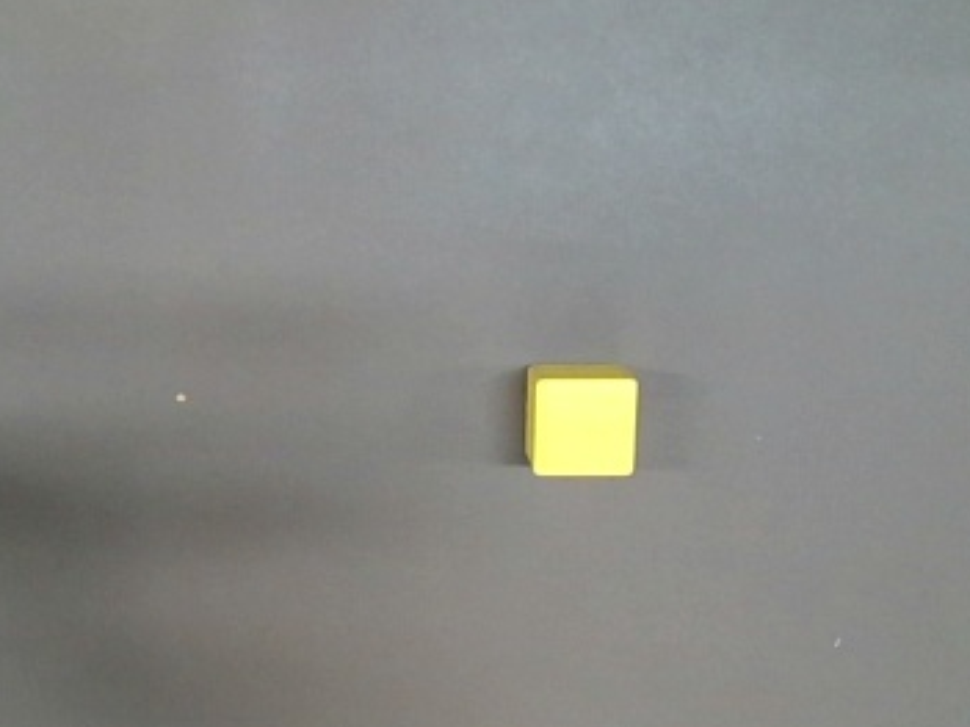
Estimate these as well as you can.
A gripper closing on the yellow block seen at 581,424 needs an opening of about 5.3 cm.
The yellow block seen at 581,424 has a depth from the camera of 52.9 cm.
